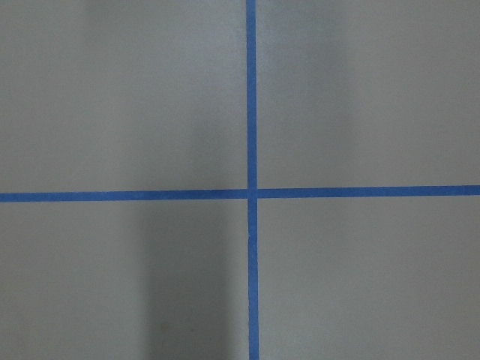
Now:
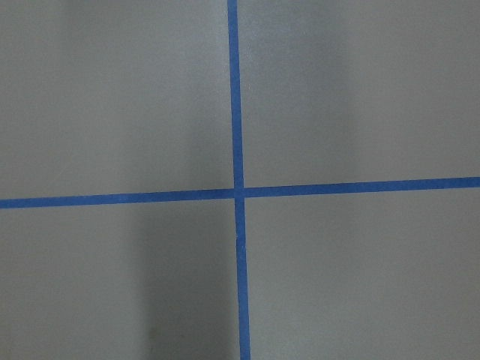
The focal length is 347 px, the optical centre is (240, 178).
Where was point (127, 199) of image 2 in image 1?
[142, 196]
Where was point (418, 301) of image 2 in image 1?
[422, 303]
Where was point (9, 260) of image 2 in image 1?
[26, 252]
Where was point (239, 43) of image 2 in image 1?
[256, 47]
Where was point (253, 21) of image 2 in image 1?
[271, 26]
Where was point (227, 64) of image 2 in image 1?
[244, 68]
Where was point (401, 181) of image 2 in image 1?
[410, 187]
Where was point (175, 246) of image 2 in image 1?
[188, 243]
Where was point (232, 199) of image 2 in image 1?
[245, 200]
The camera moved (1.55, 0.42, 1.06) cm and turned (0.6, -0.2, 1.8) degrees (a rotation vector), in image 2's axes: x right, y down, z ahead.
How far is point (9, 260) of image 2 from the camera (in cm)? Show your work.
Same point in image 1: (26, 252)
Lens distortion: small
Corrected for the turn = (26, 252) rotated by (-0.6, 0.2, -1.8) degrees = (30, 262)
Shift in x = 30 - 9 = 21 px
Pixels from centre = 30 - 240 = -210 px
Depth = (focal length · move right - pixels from centre · move ahead) / shift = (347 · 1.55 - (-210) · 1.06) / 21 = (537.85 - (-222.6)) / 21 = 760.45 / 21 = 36.2 cm
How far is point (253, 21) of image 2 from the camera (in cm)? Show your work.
Same point in image 1: (271, 26)
Lens distortion: small
Corrected for the turn = (271, 26) rotated by (-0.6, 0.2, -1.8) degrees = (267, 29)
Shift in x = 267 - 253 = 14 px
Pixels from centre = 267 - 240 = 27 px
Depth = (focal length · move right - pixels from centre · move ahead) / shift = (347 · 1.55 - 27 · 1.06) / 14 = (537.85 - 28.62) / 14 = 509.23 / 14 = 36.4 cm
